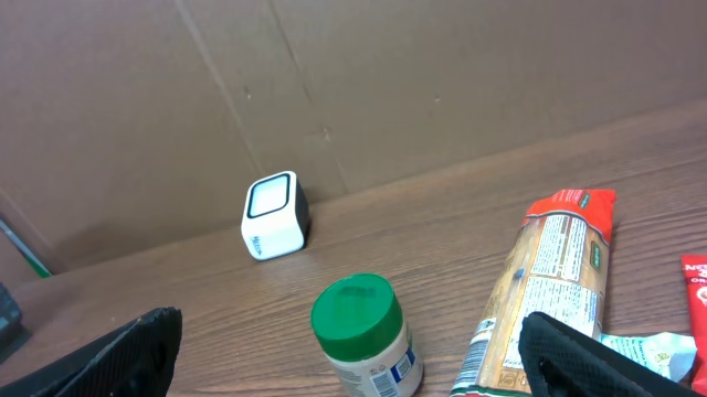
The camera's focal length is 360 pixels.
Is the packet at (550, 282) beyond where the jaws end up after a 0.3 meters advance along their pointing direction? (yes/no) no
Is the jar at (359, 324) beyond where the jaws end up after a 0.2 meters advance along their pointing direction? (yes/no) no
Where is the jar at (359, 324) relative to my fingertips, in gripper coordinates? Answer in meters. 0.005 meters right; 0.108 meters down; 0.112 meters forward
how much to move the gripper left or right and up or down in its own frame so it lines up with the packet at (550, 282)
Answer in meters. 0.144 meters right; 0.093 meters down
